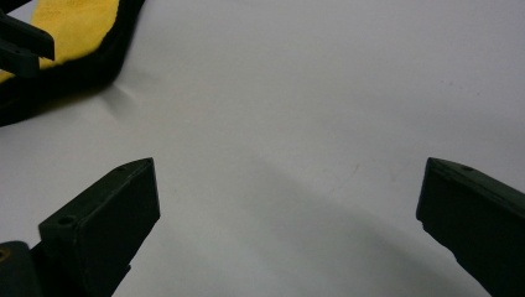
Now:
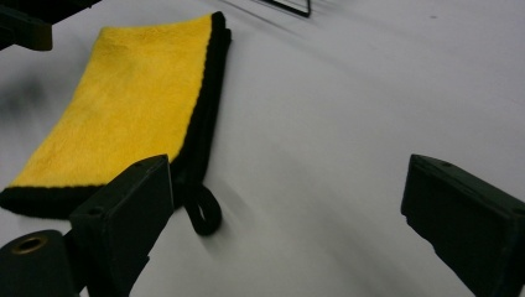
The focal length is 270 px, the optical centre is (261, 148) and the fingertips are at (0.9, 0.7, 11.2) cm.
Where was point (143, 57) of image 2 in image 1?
[75, 19]
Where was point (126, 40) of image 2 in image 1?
[59, 6]
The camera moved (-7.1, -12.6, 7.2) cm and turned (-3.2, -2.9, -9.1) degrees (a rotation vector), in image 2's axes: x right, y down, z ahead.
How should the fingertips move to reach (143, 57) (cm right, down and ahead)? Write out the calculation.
Match in image 1: (75, 19)
Lens distortion: small
Corrected for the turn = (75, 19) rotated by (3.2, 2.9, 9.1) degrees = (113, -23)
Disparity in y = -23 - 57 = -80 px
Pixels from centre = -23 - 148 = -171 px
Depth = (focal length · move down - pixels from centre · move ahead) / disparity = (270 · (-12.6) - (-171) · 7.2) / (-80) = (-3402 - (-1231.2)) / (-80) = -2170.8 / (-80) = 27.1 cm
Right of the camera ≈ -12.0 cm
Down from the camera ≈ -9.2 cm
From the fingertips = (right, down, depth) - fingertips = (-12.0, -9.2, 27.1) - (0.9, 0.7, 11.2) = (-12.9, -9.9, 15.9) cm
Would the fingertips close on that exact spot? no
